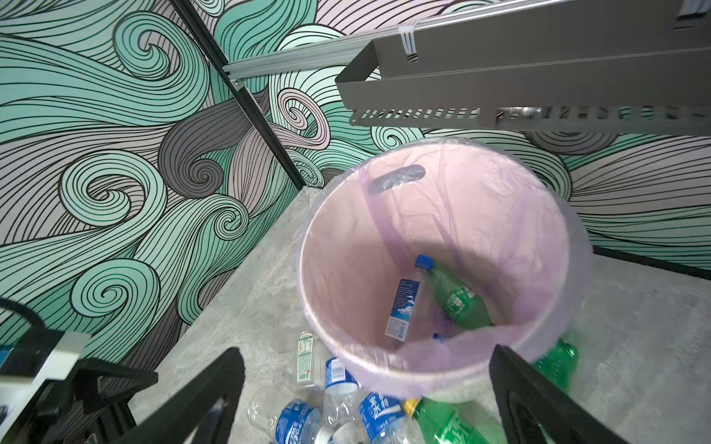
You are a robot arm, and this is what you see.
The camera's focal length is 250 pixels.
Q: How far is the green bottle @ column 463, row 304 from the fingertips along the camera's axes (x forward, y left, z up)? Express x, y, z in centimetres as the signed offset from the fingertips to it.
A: (33.1, -16.7, -8.6)
